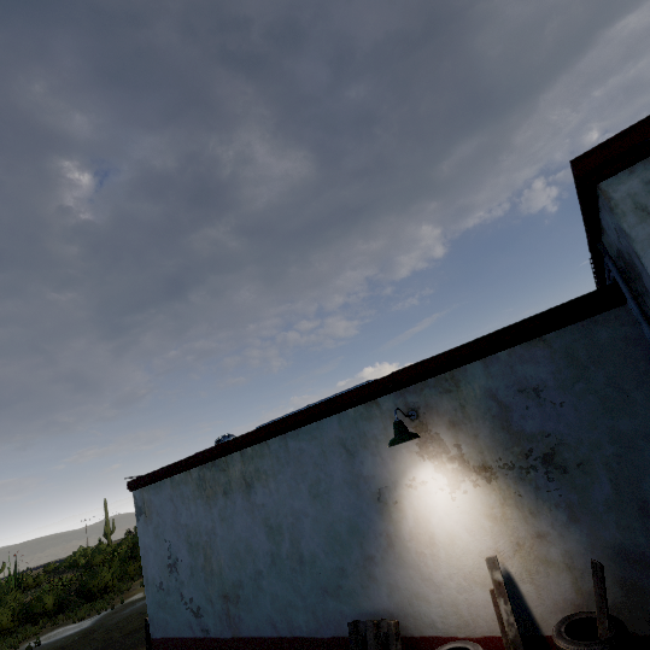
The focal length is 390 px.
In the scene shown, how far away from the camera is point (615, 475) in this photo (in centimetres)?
398

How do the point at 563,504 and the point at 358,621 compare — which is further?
the point at 358,621

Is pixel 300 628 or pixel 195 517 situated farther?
pixel 195 517

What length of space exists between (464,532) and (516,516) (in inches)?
28.5

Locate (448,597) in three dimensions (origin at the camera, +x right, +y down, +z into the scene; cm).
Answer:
(162, 358, 498)

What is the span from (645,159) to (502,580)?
15.2 feet

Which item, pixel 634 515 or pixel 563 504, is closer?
pixel 634 515

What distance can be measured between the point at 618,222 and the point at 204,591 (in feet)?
30.5

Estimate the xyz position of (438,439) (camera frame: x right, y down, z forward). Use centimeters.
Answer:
(157, 158, 522)

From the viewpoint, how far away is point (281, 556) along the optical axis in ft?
22.3

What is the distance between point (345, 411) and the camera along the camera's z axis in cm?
620

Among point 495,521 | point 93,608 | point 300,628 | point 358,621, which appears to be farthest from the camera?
point 93,608

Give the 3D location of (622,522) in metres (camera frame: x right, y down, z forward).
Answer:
(3.17, 2.11, 3.91)

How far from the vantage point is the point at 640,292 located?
138 inches

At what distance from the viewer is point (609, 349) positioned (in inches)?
161

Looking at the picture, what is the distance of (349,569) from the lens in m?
5.93

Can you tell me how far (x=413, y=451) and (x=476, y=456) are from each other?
35.6 inches

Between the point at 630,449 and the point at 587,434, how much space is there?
15.5 inches

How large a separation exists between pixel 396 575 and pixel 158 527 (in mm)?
6142

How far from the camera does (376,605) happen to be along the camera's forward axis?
560 centimetres

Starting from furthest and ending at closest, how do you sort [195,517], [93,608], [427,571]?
[93,608], [195,517], [427,571]

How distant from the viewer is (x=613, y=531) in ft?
13.0

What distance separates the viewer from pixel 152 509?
9.32 meters
